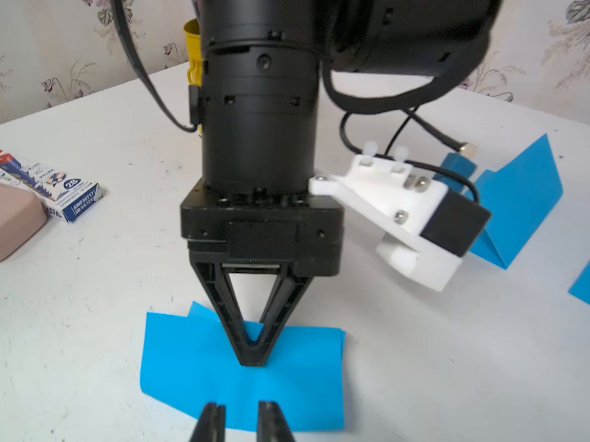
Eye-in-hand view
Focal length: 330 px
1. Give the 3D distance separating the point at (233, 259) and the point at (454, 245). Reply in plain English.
Best guess: 106 mm.
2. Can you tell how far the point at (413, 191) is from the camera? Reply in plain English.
The camera is 173 mm from the point at (413, 191).
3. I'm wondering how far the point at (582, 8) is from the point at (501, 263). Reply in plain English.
About 345 mm, straight-line.
